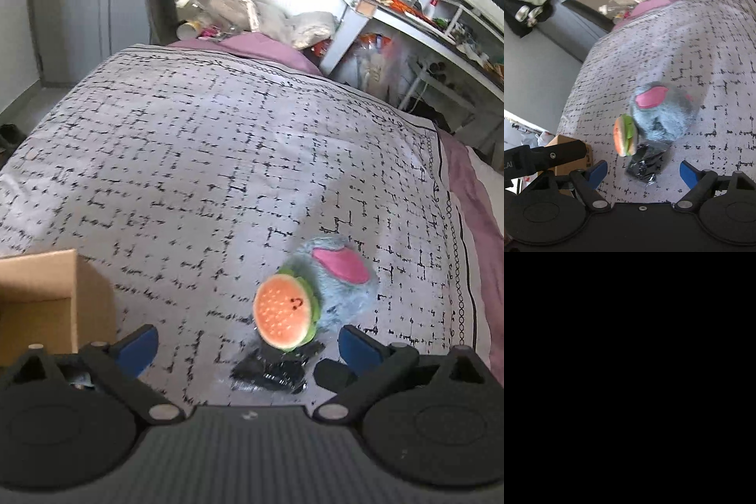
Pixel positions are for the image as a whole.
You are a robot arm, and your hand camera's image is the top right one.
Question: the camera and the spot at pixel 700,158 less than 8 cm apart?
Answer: no

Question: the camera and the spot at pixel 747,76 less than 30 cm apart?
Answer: yes

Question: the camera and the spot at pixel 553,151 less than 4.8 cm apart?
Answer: no

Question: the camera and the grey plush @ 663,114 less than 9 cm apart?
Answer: no

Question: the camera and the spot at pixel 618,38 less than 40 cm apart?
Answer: no

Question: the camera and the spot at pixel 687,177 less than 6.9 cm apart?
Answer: no

